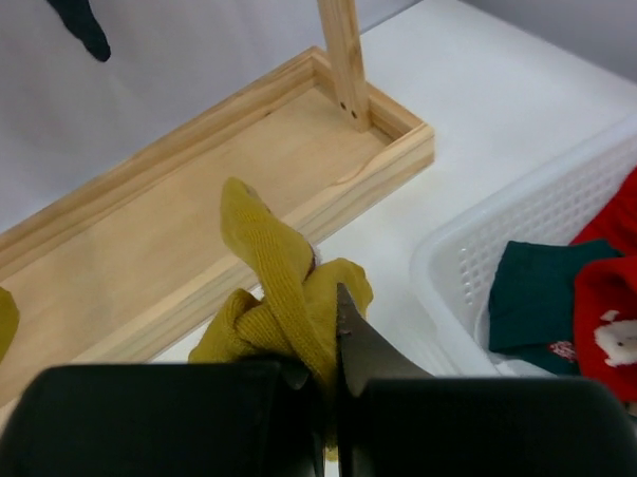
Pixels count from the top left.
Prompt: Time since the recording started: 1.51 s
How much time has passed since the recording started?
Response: 1.51 s

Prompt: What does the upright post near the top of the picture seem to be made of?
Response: light-coloured wood

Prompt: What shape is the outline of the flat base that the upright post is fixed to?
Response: rectangular

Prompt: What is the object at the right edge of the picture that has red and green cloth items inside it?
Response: a white plastic basket

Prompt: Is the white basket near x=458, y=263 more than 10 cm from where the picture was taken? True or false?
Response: True.

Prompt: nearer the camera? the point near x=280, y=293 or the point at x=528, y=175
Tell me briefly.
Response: the point near x=280, y=293

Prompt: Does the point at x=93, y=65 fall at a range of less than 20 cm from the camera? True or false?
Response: False.

